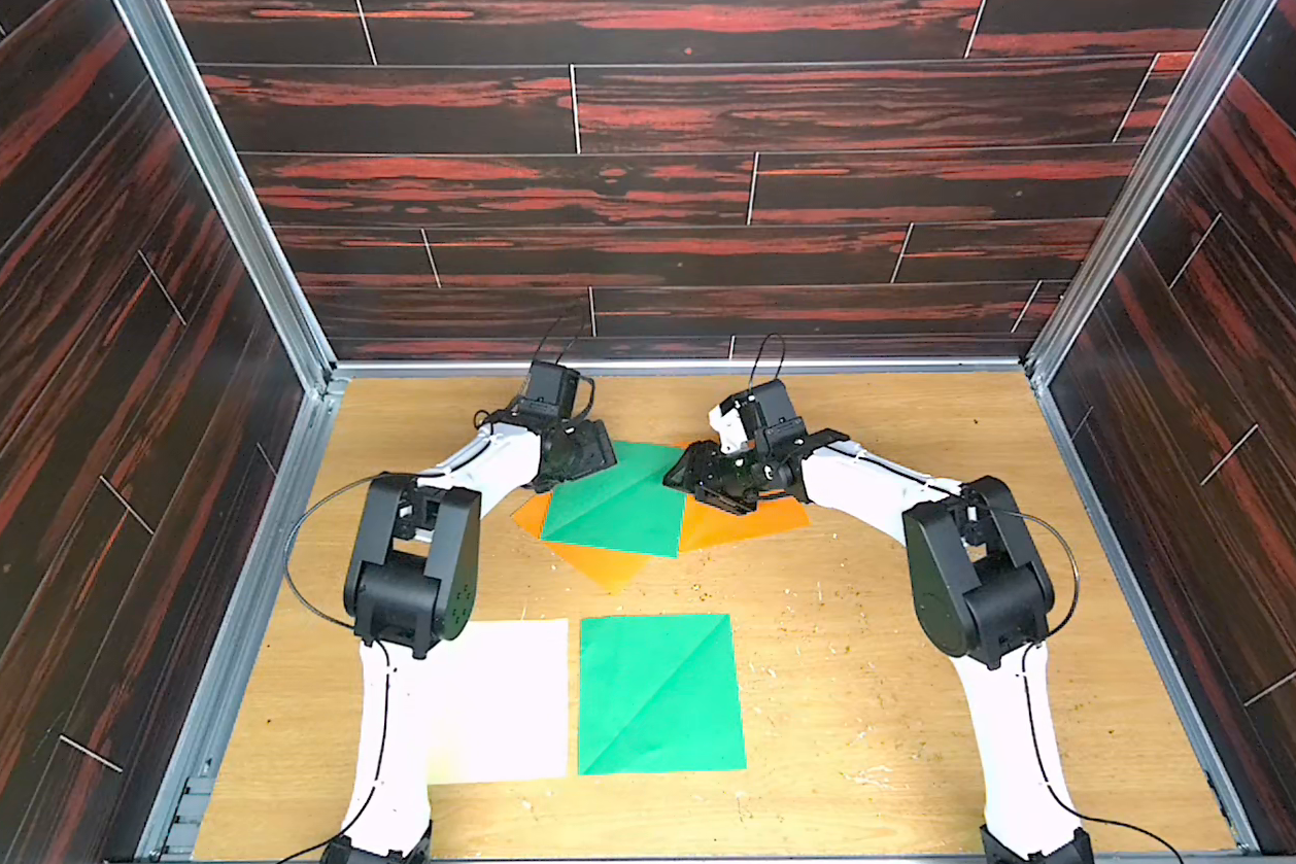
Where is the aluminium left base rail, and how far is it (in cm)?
(173, 832), 82.2 cm
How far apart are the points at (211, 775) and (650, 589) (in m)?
0.545
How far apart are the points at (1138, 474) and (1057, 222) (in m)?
0.363
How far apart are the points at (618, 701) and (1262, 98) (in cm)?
98.3
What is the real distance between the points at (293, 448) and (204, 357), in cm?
26.1
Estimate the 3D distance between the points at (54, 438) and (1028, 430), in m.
1.238
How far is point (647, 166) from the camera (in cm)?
97.3
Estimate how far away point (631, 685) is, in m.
0.899
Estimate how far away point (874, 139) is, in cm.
94.0
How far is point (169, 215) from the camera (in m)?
0.888
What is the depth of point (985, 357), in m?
1.280
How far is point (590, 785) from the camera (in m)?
0.838
